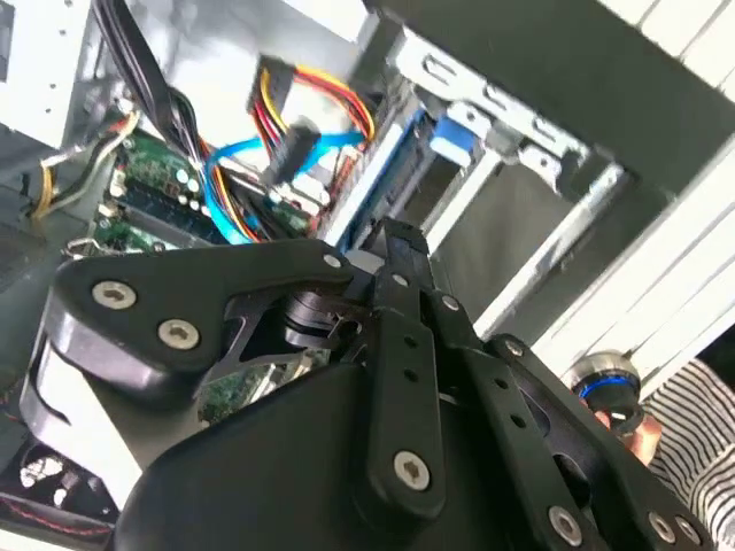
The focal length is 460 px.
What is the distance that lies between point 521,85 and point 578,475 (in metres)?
0.12

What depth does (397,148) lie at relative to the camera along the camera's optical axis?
0.637 ft

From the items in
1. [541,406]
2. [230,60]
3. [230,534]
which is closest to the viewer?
[230,534]

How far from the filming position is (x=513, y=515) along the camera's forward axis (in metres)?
0.07

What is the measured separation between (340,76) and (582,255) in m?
0.21

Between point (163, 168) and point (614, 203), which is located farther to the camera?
point (163, 168)

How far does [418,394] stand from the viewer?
0.08 meters

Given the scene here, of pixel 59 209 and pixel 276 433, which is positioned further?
pixel 59 209

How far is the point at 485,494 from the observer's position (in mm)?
74

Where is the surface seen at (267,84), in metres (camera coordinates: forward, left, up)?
(0.179, 0.039, 0.075)

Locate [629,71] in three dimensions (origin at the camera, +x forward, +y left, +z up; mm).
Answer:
(150, -88, 67)

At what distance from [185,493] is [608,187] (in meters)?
0.18

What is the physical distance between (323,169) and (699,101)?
23.2 cm

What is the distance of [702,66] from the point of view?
1.025 ft

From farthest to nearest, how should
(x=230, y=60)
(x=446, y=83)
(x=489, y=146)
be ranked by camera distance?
(x=230, y=60), (x=489, y=146), (x=446, y=83)

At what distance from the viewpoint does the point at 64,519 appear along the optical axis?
0.31 meters

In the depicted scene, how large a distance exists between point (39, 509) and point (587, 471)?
1.188 ft

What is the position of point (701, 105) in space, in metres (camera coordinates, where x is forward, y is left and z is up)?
(0.155, -0.116, 0.058)

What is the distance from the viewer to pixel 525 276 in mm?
199

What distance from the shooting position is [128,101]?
0.912ft

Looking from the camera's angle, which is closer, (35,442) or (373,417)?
(373,417)

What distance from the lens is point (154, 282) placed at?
78mm
